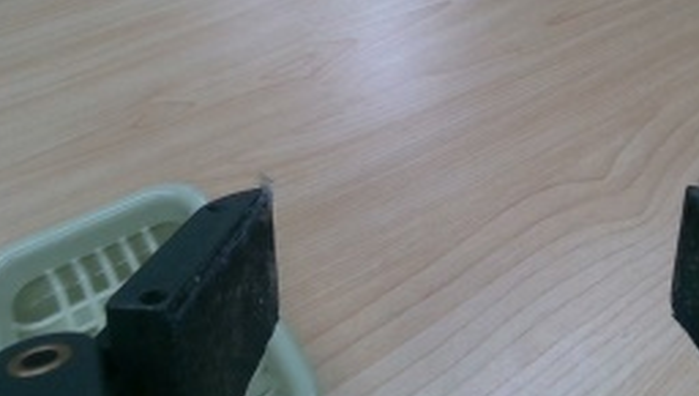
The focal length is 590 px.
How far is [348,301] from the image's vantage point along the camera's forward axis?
23.2cm

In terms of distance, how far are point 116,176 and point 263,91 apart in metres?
0.084

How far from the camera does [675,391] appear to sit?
0.198 meters

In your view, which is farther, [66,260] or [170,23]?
[170,23]

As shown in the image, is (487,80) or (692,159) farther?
(487,80)

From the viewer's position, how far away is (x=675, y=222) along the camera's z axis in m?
0.245

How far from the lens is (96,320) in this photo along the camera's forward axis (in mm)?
214

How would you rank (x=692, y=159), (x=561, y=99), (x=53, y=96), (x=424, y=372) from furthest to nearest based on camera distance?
(x=53, y=96)
(x=561, y=99)
(x=692, y=159)
(x=424, y=372)

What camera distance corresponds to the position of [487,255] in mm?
241

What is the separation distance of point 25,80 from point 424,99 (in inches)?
8.38

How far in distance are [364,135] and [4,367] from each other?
0.234 m

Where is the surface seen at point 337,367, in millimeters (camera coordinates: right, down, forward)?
(-4, 61, 214)

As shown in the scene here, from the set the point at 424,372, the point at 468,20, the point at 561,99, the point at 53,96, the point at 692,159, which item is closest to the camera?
the point at 424,372

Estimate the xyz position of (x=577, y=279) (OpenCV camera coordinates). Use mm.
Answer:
(92, 33, 230)

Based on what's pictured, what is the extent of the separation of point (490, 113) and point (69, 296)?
20.2 cm

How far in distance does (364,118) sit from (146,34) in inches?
5.87

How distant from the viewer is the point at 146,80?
32.8 cm

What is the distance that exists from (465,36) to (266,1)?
0.127 meters

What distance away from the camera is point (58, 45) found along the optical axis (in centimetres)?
35.4

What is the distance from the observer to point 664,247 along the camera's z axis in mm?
237

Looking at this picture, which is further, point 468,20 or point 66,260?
point 468,20

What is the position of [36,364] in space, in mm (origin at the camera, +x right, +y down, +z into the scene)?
(-34, 18, 69)

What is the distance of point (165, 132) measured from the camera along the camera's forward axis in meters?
0.300
